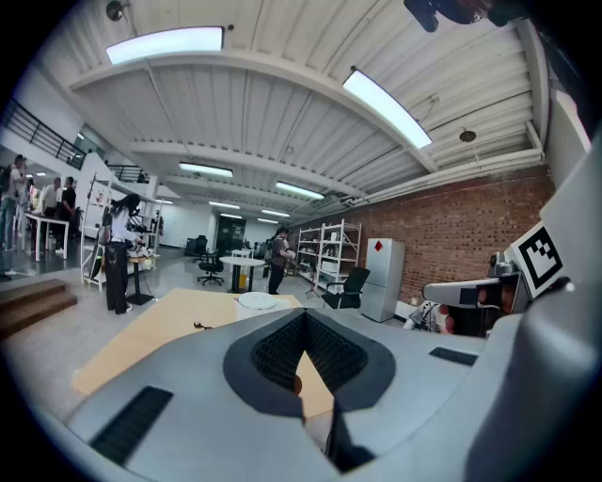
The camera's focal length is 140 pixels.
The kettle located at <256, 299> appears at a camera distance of 0.45 m.
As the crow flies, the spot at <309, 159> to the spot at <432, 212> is 2.53 m.
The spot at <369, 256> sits 2.58 m from the camera.
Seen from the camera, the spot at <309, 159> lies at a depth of 2.58 m.
